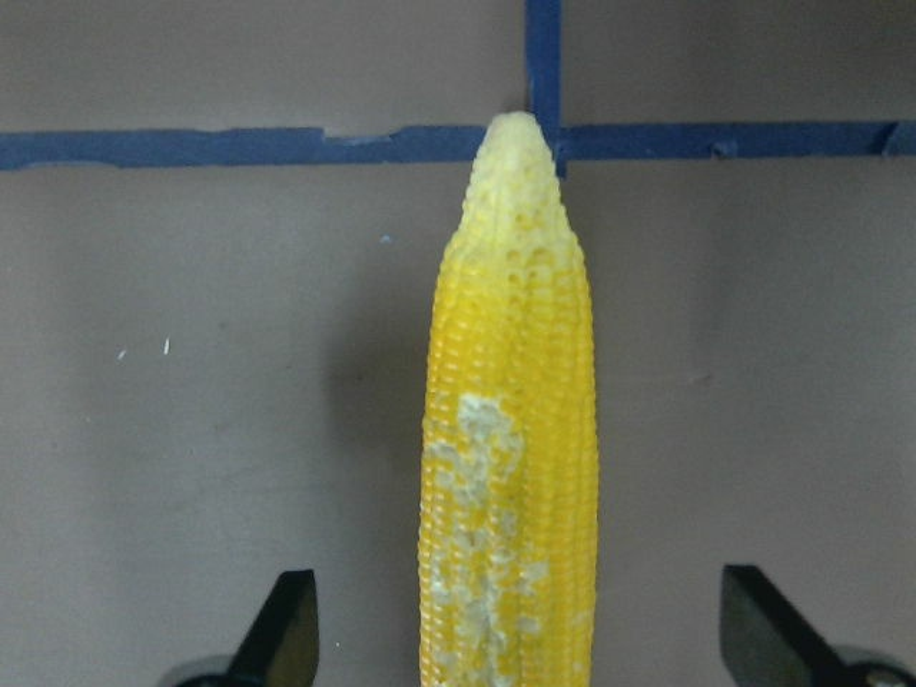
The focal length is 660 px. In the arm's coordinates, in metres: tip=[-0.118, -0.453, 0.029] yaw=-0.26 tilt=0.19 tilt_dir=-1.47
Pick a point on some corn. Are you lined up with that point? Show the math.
Corn: at (510, 442)
Where the gripper would land: (510, 569)
Gap right in the image ≈ 0.000 m
Gap up in the image ≈ 0.033 m
Image right, in the arm's axes = (cos(yaw), sin(yaw)) = (cos(-0.26), sin(-0.26)) = (0.966, -0.257)
Image up, in the arm's axes = (-sin(yaw), cos(yaw)) = (0.257, 0.966)
Move = gap right · image right + gap up · image up = 0.000 · (0.966, -0.257) + 0.033 · (0.257, 0.966) = (0.008, 0.032) m
Target = tip + move = (-0.118, -0.453) + (0.008, 0.032) = (-0.110, -0.421) m
Length of the move = √(0.008² + 0.032²) = 0.033 m
Lined up (within 0.02 m)? 0.033 ≥ 0.02, so no
